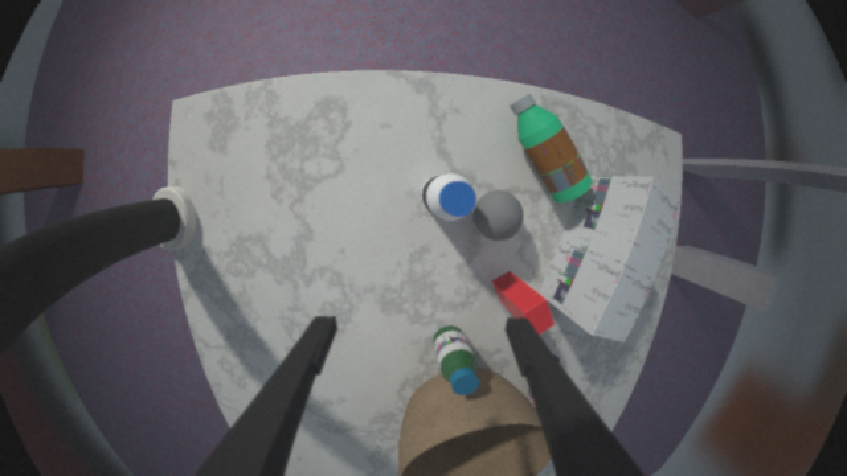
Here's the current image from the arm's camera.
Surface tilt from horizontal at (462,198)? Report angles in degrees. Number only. 0
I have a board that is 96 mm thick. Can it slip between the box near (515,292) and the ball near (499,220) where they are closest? No.
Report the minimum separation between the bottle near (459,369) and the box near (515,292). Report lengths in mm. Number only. 66
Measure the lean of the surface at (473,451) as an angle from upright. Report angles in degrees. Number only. 12
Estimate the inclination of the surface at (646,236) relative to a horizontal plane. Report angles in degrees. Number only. 0
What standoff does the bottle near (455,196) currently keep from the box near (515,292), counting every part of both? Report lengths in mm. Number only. 109
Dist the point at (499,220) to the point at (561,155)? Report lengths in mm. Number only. 105
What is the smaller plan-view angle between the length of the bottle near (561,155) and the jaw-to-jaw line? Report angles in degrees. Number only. 54
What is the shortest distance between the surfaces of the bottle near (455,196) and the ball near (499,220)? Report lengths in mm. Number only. 17
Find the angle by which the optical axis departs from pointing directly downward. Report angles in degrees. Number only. 12
